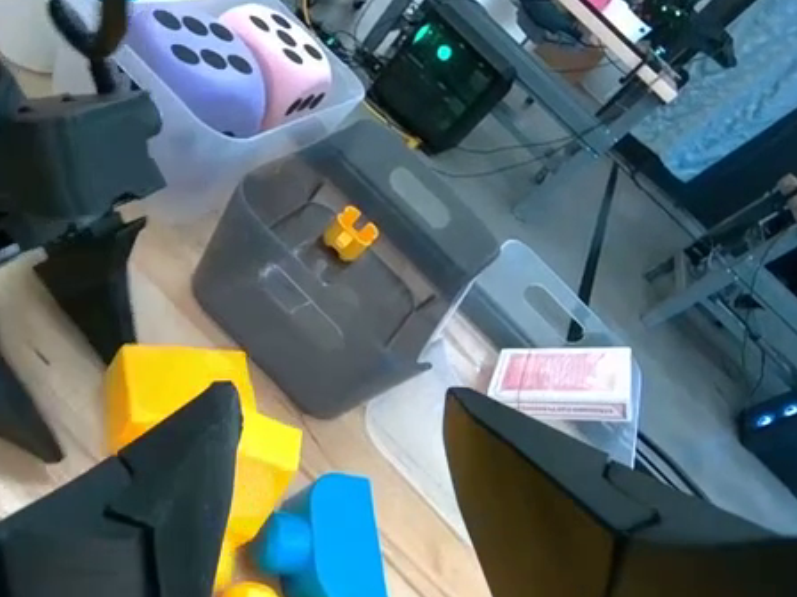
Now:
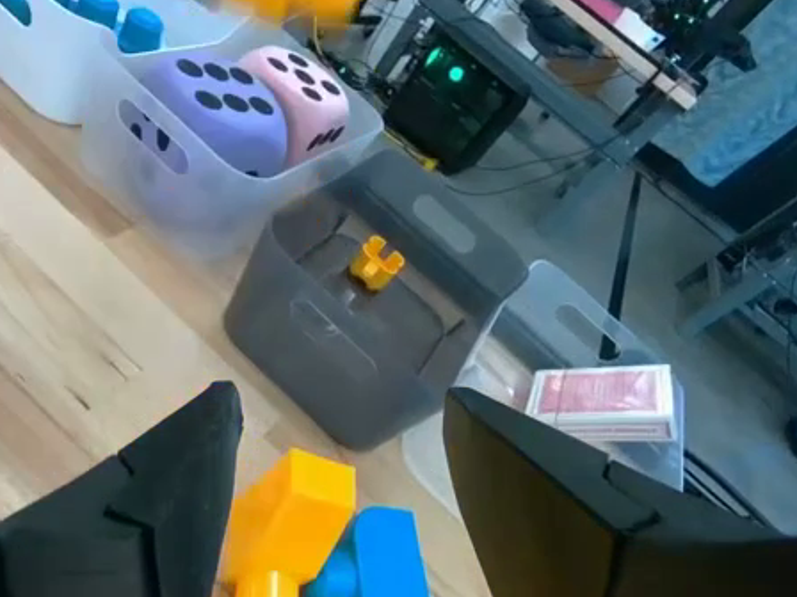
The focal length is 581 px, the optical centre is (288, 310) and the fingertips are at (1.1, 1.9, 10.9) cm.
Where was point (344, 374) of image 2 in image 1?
[311, 342]
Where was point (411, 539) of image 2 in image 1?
[367, 505]
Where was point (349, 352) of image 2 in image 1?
[318, 321]
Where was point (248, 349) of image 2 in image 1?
[215, 313]
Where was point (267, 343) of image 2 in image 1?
[235, 308]
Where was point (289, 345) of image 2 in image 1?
[257, 311]
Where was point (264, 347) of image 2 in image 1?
[231, 311]
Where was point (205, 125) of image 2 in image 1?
[180, 80]
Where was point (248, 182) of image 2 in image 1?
[222, 141]
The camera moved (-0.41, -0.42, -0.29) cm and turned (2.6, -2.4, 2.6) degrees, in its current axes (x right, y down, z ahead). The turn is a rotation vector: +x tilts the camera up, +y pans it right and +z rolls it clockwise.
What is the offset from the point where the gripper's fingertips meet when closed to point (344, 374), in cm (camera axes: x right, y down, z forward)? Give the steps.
In image 1: (311, 342)
Lens distortion: small
With the camera's turn undone = (311, 342) rotated by (-2.6, 2.4, -2.6) degrees = (338, 367)
Disparity in y = 367 - 374 = -7 px, too small to triangulate
Estimated depth: about 30.6 cm
Right of the camera = (x - centre x) * depth / focal length = (344 - 288) * 30.6 / 581 = 2.9 cm
Down from the camera = (y - centre y) * depth / focal length = (374 - 310) * 30.6 / 581 = 3.4 cm
Offset = (right, down, depth) - fingertips = (2.9, 3.4, 30.6) - (1.1, 1.9, 10.9) = (1.8, 1.5, 19.7) cm
Would the fingertips close on that exact spot? no
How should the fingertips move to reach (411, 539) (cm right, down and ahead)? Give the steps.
In image 1: (367, 505)
Lens distortion: small
With the camera's turn undone = (367, 505) rotated by (-2.6, 2.4, -2.6) degrees = (403, 532)
Disparity in x = 403 - 411 = -8 px, too small to triangulate
Estimated depth: about 28.1 cm
Right of the camera = (x - centre x) * depth / focal length = (411 - 288) * 28.1 / 581 = 5.9 cm
Down from the camera = (y - centre y) * depth / focal length = (539 - 310) * 28.1 / 581 = 11.1 cm
Offset = (right, down, depth) - fingertips = (5.9, 11.1, 28.1) - (1.1, 1.9, 10.9) = (4.8, 9.2, 17.2) cm
Would the fingertips close on that exact spot? no
